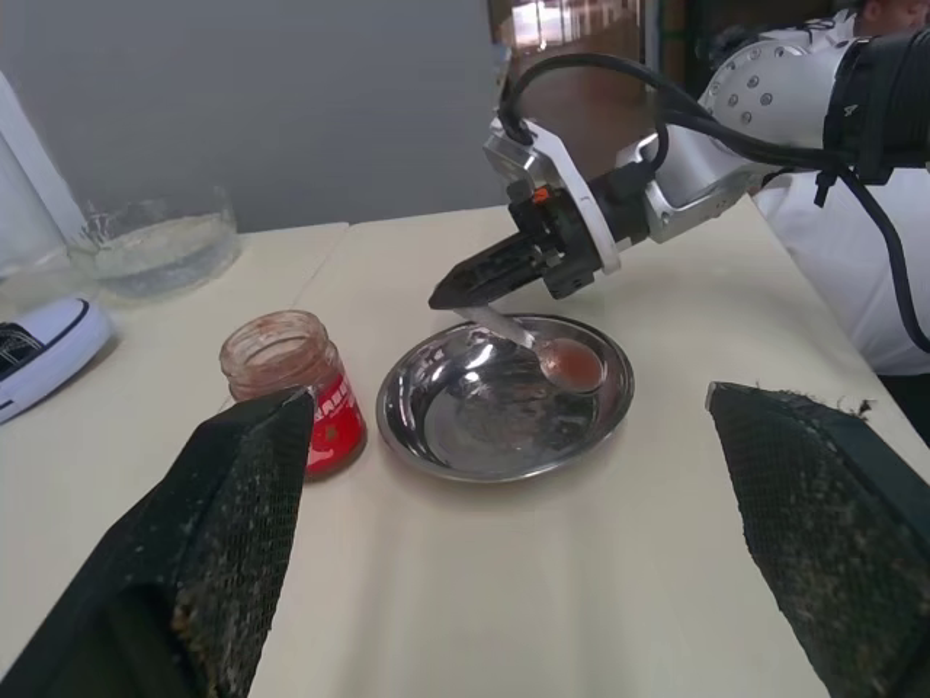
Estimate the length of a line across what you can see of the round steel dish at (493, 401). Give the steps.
Actual span ≈ 13.6 cm
Edges: (378, 420), (632, 379)
Apparent span = √((632 − 378)² + (420 − 379)²) = 257 px
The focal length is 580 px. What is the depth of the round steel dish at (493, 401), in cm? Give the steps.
Distance = focal length × actual span / apparent span = 580 × 13.6 / 257 = 30.7 cm
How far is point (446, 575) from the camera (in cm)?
25.0
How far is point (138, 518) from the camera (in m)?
0.06
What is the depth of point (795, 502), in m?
0.07
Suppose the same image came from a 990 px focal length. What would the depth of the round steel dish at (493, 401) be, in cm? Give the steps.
Distance = focal length × actual span / apparent span = 990 × 13.6 / 257 = 52.4 cm
